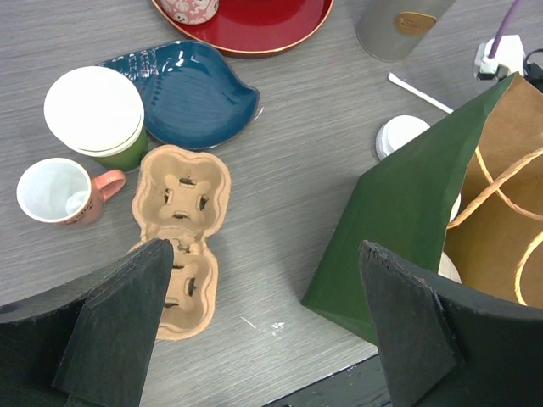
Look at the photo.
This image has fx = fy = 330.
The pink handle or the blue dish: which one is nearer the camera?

The pink handle.

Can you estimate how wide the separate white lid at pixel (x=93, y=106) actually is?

About 9.0 cm.

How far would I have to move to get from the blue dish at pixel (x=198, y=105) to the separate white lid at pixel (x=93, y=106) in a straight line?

About 16.5 cm.

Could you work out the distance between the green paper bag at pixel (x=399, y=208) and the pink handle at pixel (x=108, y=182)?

About 30.4 cm.

